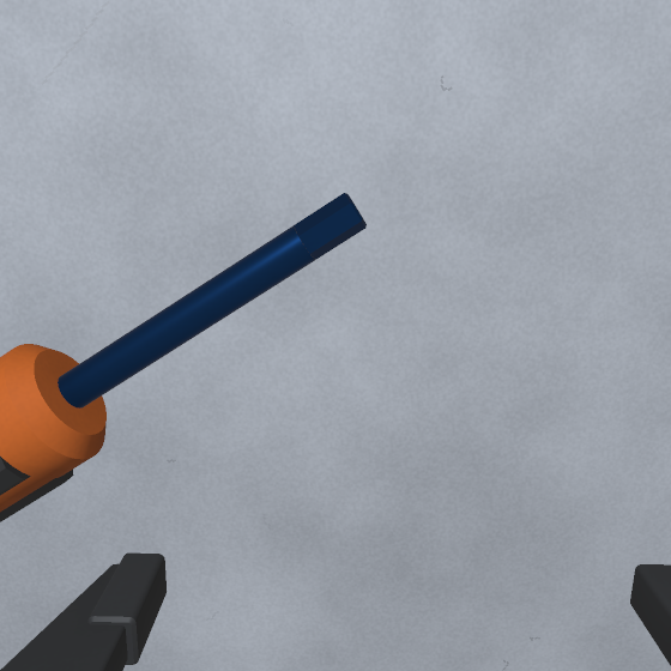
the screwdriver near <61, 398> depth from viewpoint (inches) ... 4
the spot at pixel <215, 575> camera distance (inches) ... 5
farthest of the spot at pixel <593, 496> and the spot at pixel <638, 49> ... spot at pixel <593, 496>
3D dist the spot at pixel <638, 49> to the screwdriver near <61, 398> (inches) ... 4
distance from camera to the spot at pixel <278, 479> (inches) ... 5
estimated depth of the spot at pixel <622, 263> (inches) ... 5
